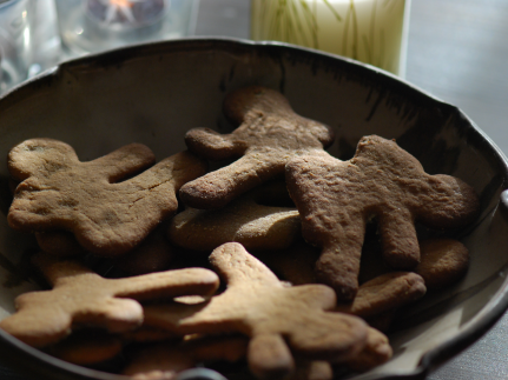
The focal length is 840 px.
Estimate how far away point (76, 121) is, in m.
0.384
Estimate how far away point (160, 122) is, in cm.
40.0
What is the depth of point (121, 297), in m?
0.297
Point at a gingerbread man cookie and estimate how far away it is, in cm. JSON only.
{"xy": [265, 315], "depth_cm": 28.8}
